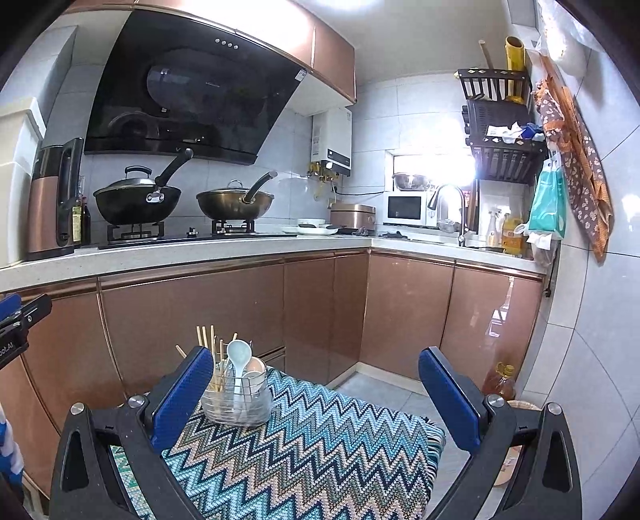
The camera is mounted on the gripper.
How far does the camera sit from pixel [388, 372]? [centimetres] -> Somewhere near 127.2 centimetres.
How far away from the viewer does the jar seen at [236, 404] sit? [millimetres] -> Roughly 402 millimetres from the viewpoint.
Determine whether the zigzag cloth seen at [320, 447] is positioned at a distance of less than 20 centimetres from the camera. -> no
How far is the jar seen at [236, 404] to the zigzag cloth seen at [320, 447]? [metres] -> That's roughly 0.176 metres.
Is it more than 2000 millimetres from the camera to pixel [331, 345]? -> no
